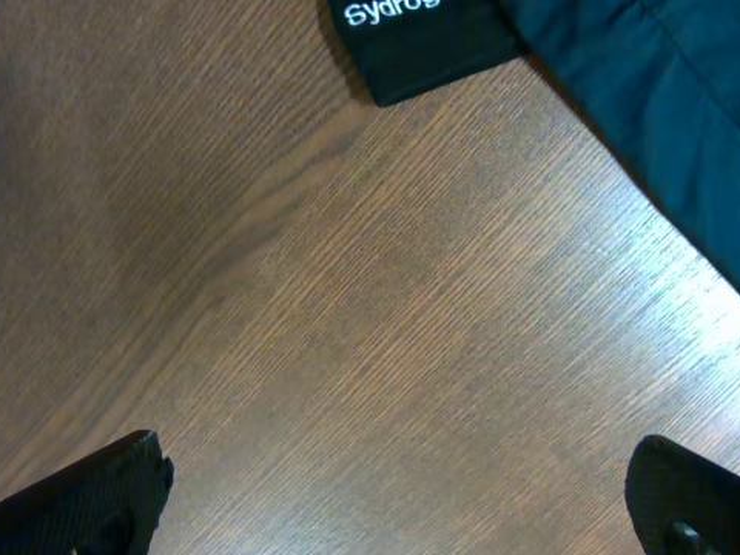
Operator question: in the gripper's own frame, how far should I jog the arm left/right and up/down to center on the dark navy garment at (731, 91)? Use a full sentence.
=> The in-plane displacement from the gripper axis to the dark navy garment at (731, 91) amounts to 0.143 meters right and 0.055 meters up.
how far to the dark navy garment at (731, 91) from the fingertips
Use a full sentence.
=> The Euclidean distance from the gripper fingertips to the dark navy garment at (731, 91) is 0.218 meters.
